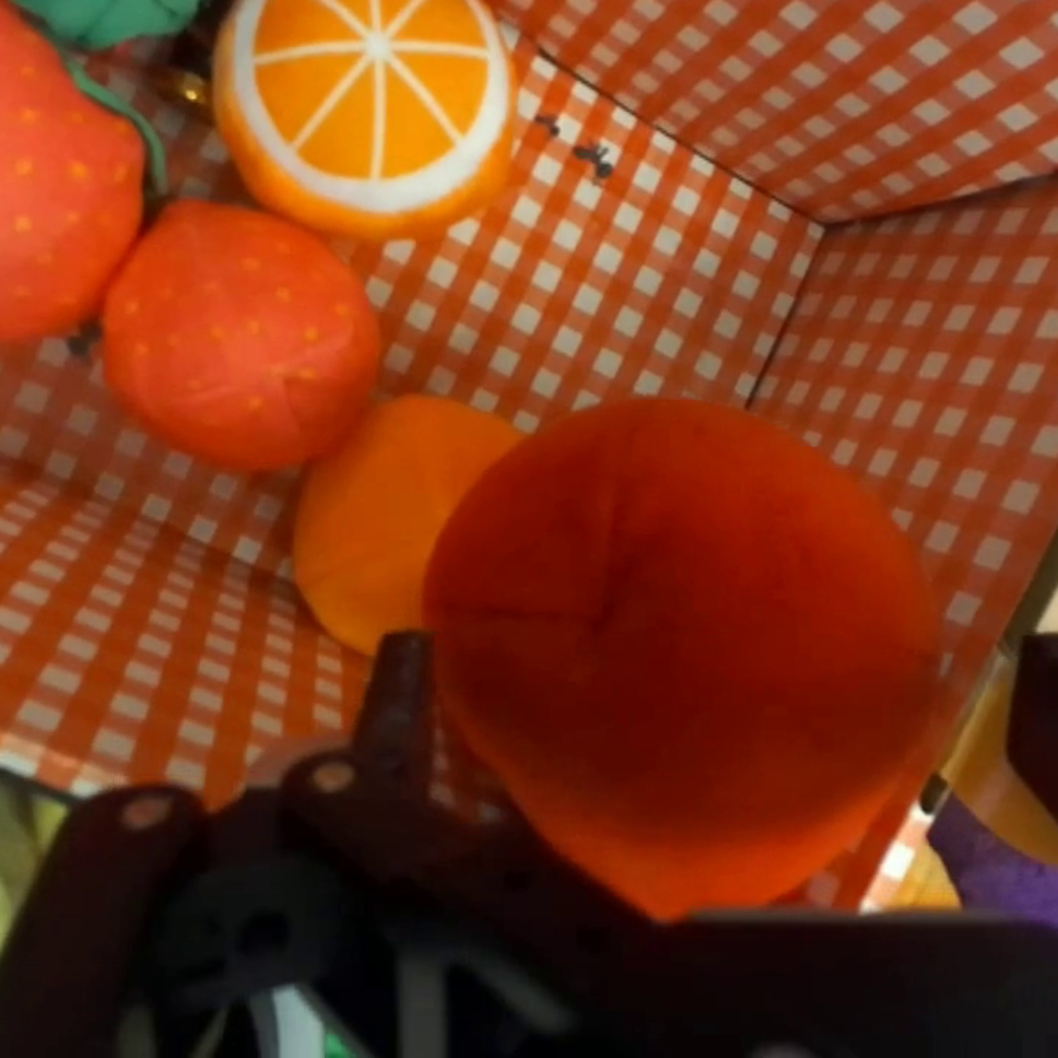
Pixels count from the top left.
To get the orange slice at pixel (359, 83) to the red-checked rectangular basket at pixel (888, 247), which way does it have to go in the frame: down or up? down
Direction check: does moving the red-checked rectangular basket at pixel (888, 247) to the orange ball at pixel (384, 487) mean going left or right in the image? left
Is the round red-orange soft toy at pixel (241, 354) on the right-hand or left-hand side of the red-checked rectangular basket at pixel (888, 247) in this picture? left
